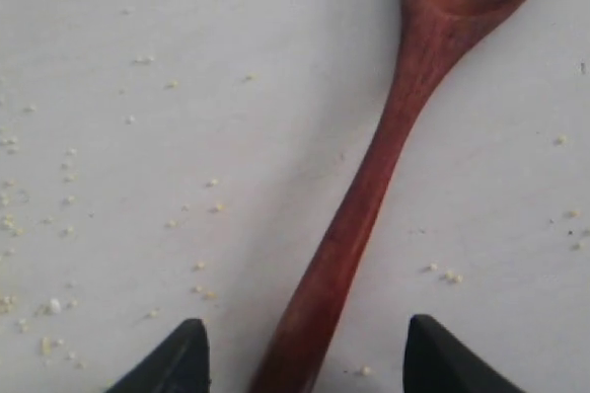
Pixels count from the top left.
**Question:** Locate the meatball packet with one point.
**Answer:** Meatball packet not found.

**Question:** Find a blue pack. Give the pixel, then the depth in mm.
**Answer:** No blue pack visible.

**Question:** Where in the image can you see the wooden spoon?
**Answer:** (375, 180)

